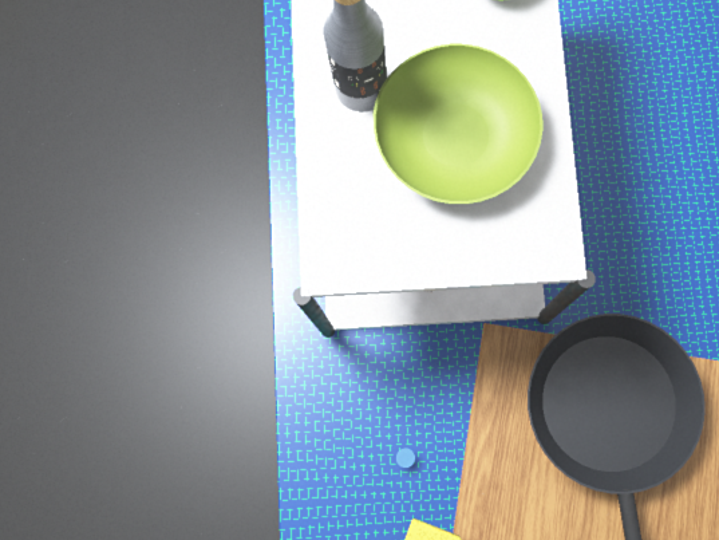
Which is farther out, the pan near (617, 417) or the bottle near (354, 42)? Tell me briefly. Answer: My answer is the pan.
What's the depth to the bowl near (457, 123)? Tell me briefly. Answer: About 947 mm.
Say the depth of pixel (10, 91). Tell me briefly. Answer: The camera is 2052 mm from pixel (10, 91).
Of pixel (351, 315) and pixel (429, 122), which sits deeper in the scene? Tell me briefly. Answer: That's pixel (351, 315).
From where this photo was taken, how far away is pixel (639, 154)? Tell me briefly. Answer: 1240 mm from the camera.
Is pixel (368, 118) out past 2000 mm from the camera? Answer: Nope
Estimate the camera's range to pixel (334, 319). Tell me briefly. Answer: Looks like 1202 mm.
